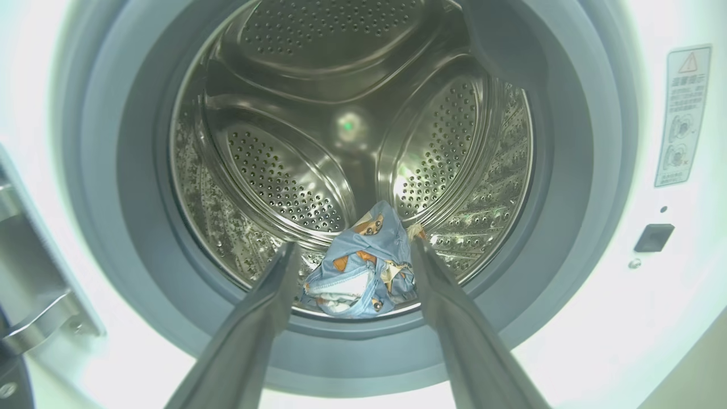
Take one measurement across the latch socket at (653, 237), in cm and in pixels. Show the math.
Real size ≈ 2.3 cm
Endpoints: (645, 252), (662, 223)
Size in pixels = √((662 - 645)² + (252 - 223)²) = 34 px
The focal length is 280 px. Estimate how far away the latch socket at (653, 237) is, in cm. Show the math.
Depth = focal length × real size / size in pixels = 280 × 2.3 / 34 = 18.9 cm
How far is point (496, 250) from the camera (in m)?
0.263
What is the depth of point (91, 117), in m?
0.121
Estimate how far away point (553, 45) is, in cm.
13.3
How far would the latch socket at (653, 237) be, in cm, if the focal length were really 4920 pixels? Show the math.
Depth = focal length × real size / size in pixels = 4920 × 2.3 / 34 = 332.8 cm
